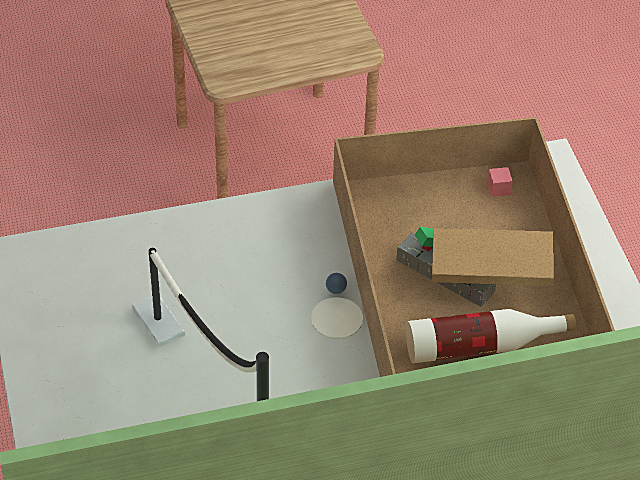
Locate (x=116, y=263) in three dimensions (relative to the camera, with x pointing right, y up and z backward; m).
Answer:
(-0.382, -0.044, -3.149)

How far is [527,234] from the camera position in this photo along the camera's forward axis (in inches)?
120.99

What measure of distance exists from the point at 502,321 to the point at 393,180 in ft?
1.501

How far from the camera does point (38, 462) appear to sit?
2.175m

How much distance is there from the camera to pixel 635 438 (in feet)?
8.246

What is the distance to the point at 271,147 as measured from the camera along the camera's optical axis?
14.395 ft

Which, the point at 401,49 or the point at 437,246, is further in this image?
the point at 401,49

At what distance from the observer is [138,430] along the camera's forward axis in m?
2.198

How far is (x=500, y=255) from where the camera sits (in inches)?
119.92

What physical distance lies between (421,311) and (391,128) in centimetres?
142.7

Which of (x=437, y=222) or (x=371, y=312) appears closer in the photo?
(x=371, y=312)

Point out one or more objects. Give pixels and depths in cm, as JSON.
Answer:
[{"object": "box", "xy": [492, 257], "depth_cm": 304.4}, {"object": "ball", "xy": [336, 283], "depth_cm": 308.1}]

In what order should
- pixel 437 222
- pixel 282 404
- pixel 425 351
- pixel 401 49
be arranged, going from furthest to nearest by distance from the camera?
1. pixel 401 49
2. pixel 437 222
3. pixel 425 351
4. pixel 282 404

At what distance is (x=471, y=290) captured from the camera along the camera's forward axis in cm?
307.7

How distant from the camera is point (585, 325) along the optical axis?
3.067 m

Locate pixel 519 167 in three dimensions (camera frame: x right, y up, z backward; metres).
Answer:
(0.397, 0.144, -3.334)

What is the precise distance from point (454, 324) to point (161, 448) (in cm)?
87.8

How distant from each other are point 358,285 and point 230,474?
86.7cm
